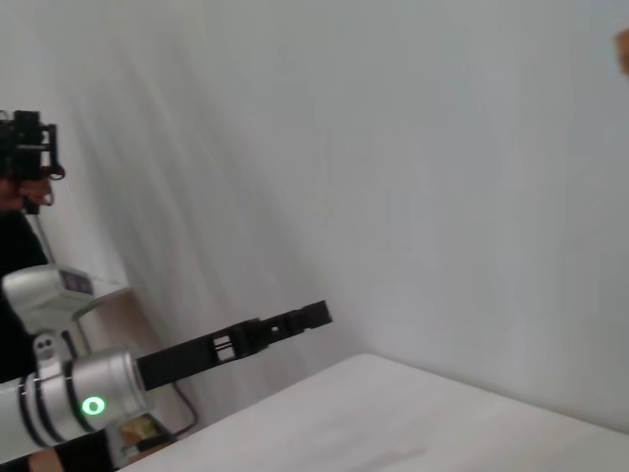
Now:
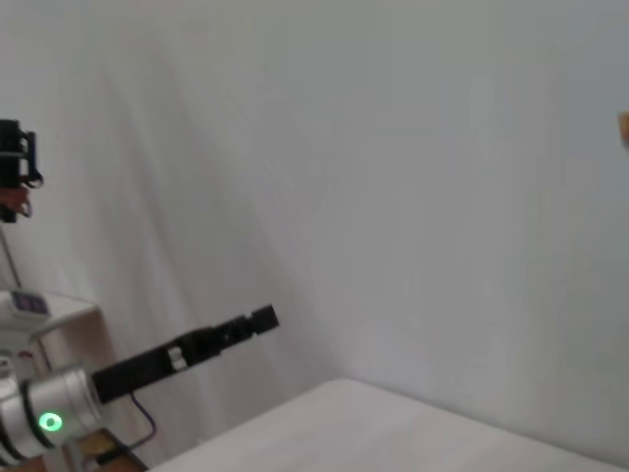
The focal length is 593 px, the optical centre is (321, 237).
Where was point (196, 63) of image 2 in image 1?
[208, 37]
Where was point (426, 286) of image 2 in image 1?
[445, 257]
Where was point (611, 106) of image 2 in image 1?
out of view
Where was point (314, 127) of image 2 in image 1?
[326, 96]
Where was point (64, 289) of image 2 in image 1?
[98, 272]
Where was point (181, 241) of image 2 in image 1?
[203, 220]
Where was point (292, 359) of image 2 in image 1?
[315, 335]
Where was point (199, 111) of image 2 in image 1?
[214, 87]
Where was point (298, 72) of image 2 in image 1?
[309, 39]
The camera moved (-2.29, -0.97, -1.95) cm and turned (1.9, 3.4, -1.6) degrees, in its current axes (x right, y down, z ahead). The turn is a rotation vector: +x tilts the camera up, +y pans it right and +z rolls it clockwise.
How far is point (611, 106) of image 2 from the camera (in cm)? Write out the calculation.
In image 1: out of view, so can't triangulate
Estimated depth ≈ 47.4 cm
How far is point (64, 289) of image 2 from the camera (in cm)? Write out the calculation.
In image 1: (98, 272)
Lens distortion: small
Without the rotation = (98, 272) rotated by (-1.9, -3.4, 1.6) degrees = (55, 286)
Parallax in x = 55 - 64 = -9 px, too small to triangulate
Estimated depth ≈ 195.9 cm
